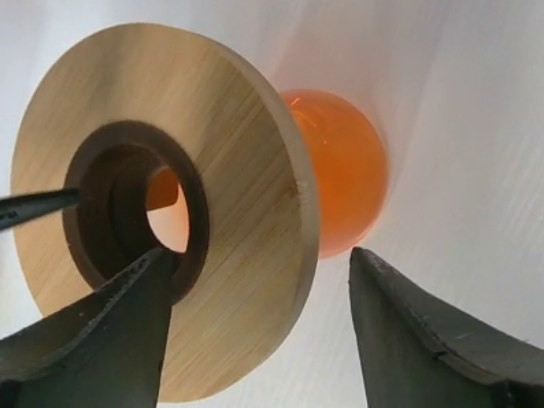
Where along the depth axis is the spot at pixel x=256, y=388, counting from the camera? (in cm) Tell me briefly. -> Close to 32.4 centimeters.
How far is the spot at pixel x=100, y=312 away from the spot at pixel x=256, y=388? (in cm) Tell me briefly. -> It comes to 24.6 centimeters.
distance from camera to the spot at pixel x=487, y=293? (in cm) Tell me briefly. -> Its depth is about 25.3 centimeters.
